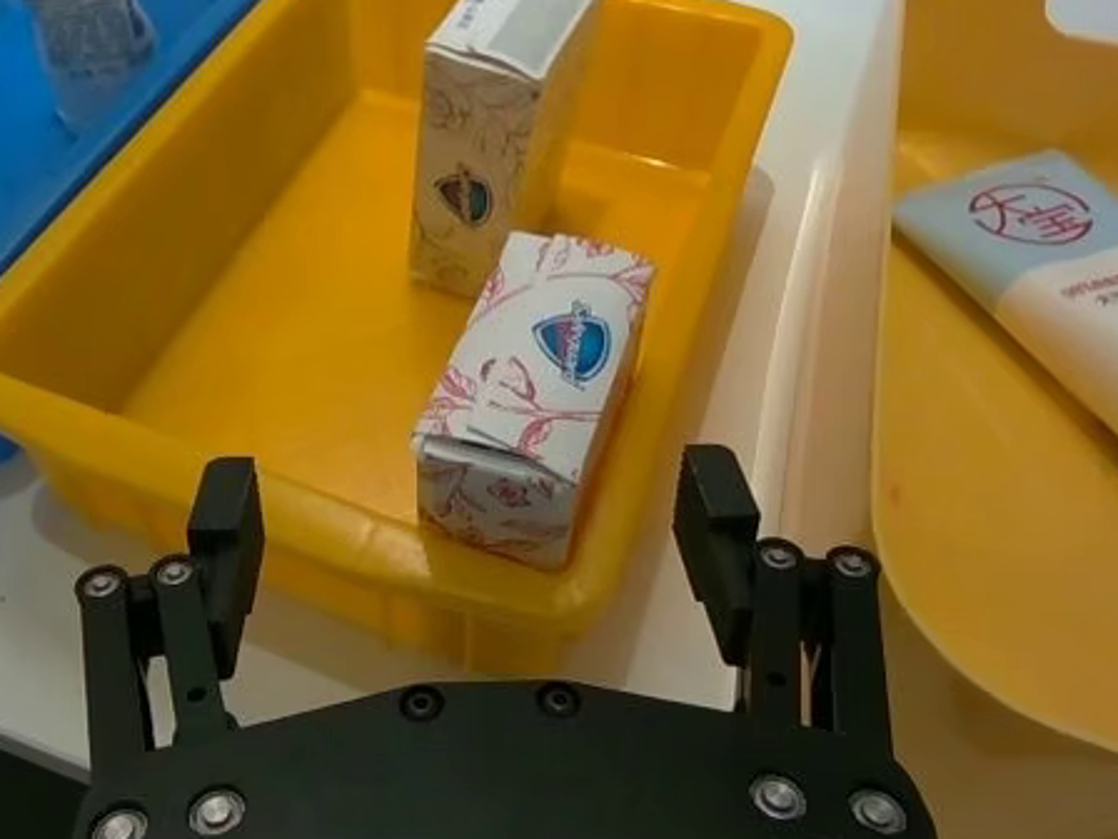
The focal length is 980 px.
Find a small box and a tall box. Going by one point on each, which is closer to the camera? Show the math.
Small box: pixel (532, 400), depth ≈ 19.1 cm
Tall box: pixel (502, 111), depth ≈ 27.0 cm
Comparison: 19.1 < 27.0
Closer: small box
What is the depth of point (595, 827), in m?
0.104
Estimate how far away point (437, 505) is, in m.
0.205
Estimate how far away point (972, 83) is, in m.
0.356
